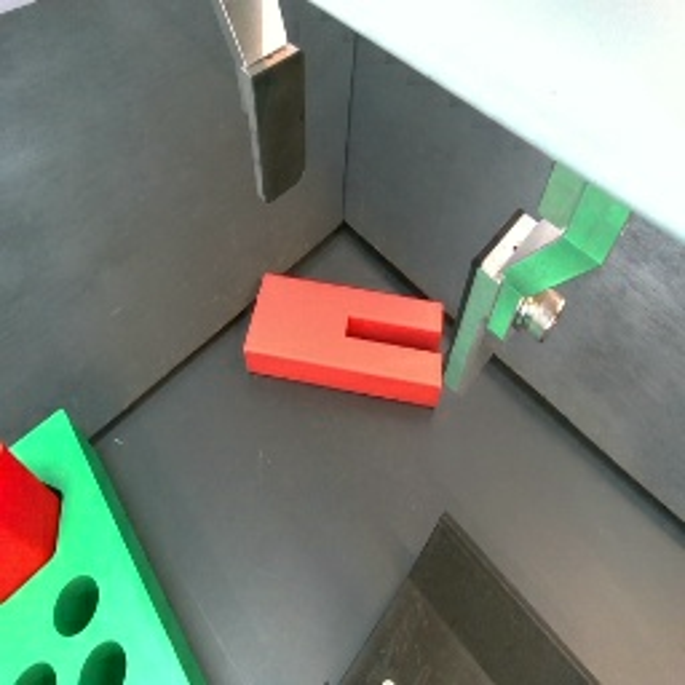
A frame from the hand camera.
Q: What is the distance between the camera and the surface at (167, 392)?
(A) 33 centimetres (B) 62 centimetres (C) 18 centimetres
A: A
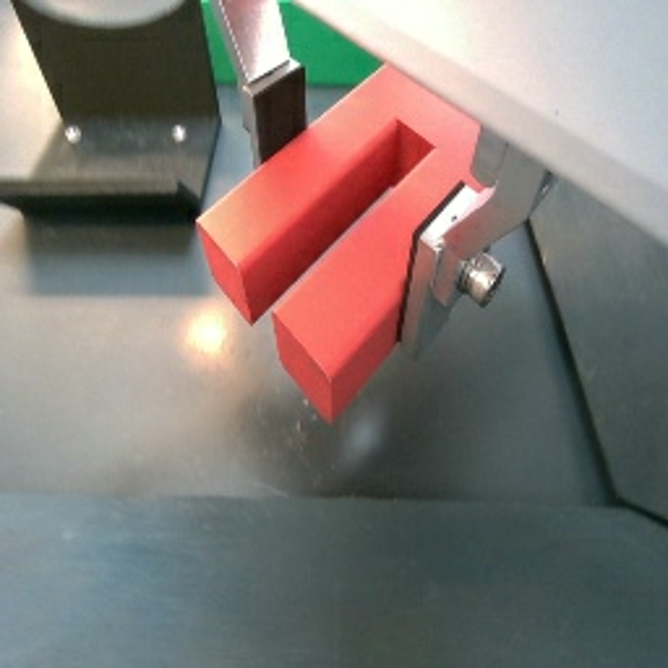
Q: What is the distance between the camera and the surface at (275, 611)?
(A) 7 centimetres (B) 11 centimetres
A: B
